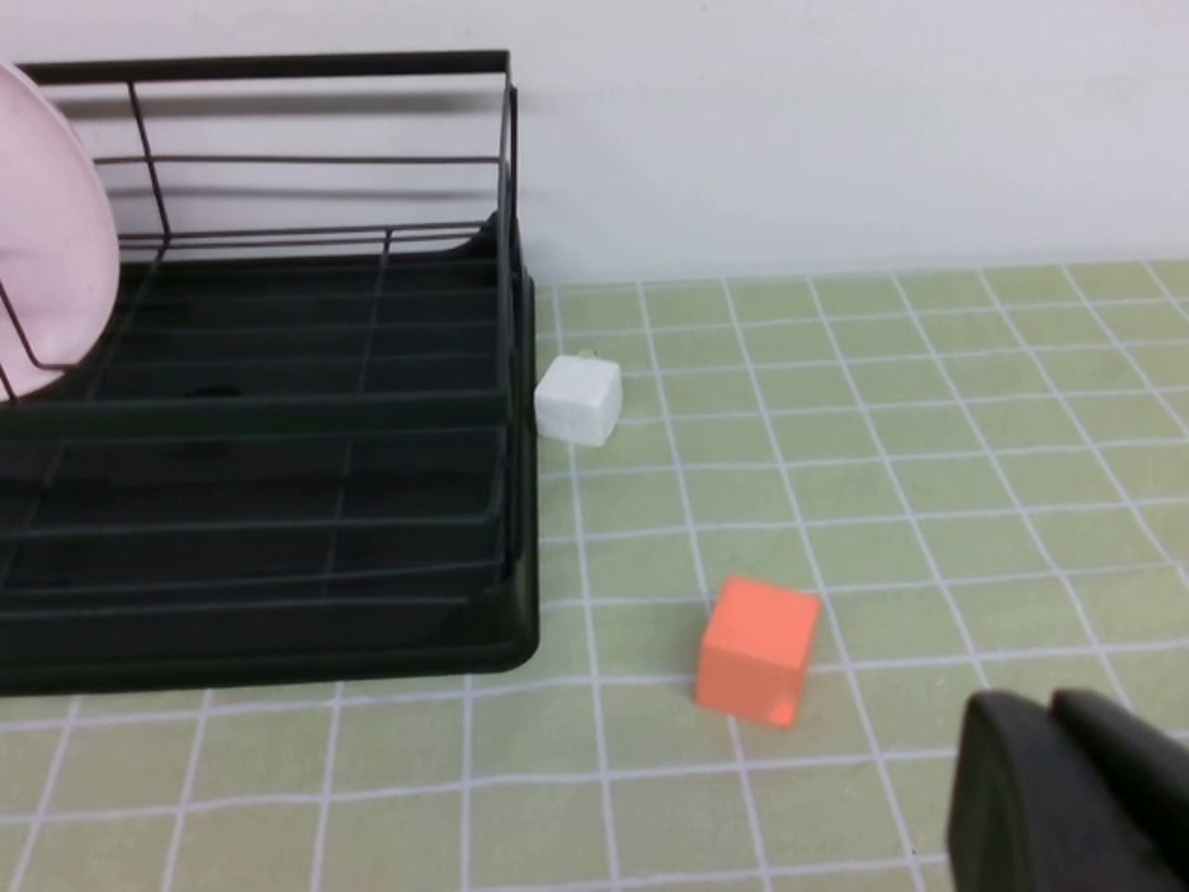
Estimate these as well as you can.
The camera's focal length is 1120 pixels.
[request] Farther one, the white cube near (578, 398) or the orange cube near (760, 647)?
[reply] white cube
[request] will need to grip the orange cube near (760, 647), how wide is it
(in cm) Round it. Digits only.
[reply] 4
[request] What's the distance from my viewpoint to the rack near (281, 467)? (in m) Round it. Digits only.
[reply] 0.48
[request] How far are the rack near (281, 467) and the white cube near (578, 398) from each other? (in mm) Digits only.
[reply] 132
